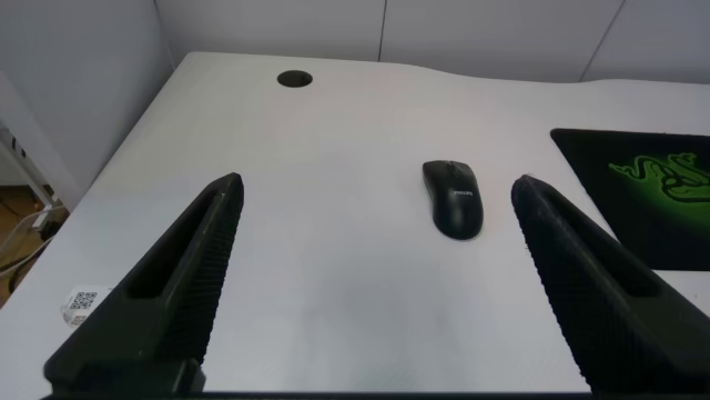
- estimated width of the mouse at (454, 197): 5.3 cm
